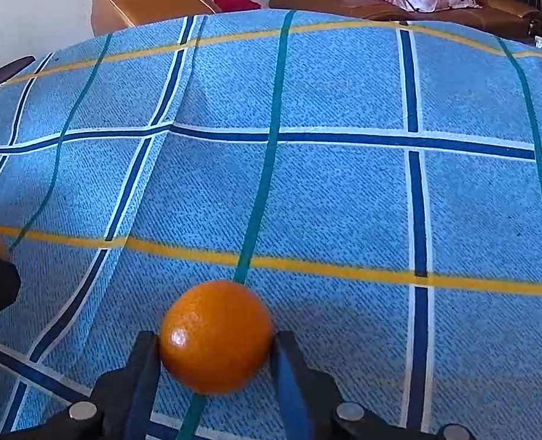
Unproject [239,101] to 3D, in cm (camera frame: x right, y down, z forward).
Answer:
(-1.7, -7.1, 21.2)

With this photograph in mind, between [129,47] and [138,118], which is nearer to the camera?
[138,118]

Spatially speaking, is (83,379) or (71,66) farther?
(71,66)

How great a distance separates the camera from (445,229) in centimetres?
15.6

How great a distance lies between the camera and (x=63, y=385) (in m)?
0.121

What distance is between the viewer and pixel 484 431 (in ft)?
0.317

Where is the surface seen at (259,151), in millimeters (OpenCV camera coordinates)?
(-6, -37, 197)

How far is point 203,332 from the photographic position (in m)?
0.103

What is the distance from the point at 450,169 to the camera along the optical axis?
0.172 meters

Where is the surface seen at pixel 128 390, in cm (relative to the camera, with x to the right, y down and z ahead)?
(-3.4, 4.2, 7.8)

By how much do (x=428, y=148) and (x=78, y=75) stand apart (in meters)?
0.264

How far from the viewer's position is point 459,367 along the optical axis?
11.5 cm

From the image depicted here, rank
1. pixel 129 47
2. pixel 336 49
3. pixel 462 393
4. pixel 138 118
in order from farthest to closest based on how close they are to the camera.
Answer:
pixel 129 47 → pixel 138 118 → pixel 336 49 → pixel 462 393

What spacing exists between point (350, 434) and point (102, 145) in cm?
21.3

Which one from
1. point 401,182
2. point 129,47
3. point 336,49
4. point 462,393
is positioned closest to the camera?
point 462,393

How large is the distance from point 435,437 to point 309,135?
0.518 feet

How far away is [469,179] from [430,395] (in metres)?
0.109

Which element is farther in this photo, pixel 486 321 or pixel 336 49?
pixel 336 49

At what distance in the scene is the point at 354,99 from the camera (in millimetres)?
193

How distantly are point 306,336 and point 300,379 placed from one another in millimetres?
45

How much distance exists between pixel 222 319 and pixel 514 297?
124mm

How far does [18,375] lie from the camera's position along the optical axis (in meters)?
0.125

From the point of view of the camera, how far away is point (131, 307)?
147 mm
